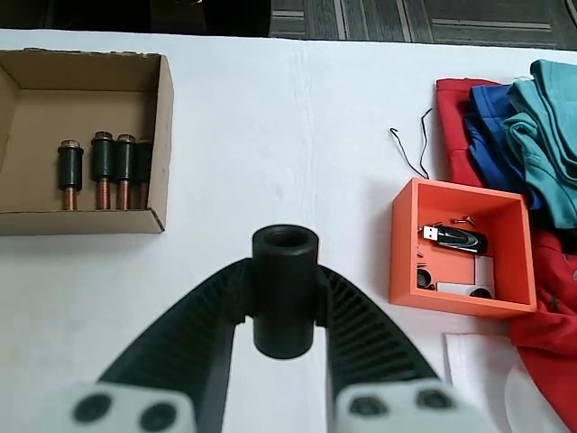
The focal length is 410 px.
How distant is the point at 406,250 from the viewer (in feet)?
1.10

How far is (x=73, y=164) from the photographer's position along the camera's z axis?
14.16 inches

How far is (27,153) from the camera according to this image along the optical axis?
37.5 cm

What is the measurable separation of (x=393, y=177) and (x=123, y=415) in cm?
36.4

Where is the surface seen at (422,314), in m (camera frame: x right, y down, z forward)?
(0.110, 0.086, 0.357)

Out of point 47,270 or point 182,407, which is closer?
point 182,407

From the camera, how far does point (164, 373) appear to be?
8.6cm

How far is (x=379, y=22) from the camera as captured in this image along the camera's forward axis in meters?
1.41

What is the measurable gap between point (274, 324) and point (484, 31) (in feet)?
5.39

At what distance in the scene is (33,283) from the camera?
0.34m

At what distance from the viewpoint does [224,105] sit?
41.6 cm

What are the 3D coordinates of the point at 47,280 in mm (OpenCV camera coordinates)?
(-206, 53, 337)

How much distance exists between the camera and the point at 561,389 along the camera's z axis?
28.5 cm

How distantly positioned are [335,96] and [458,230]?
18.6 centimetres

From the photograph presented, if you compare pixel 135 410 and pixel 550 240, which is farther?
pixel 550 240

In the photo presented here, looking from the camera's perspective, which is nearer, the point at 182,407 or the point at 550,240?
the point at 182,407

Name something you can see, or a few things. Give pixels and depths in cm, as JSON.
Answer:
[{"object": "orange tray", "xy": [405, 248], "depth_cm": 34.0}, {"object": "box", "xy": [80, 222], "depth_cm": 32.6}, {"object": "black sleeve", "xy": [282, 301], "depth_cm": 12.8}]

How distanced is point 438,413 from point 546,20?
188.6 cm
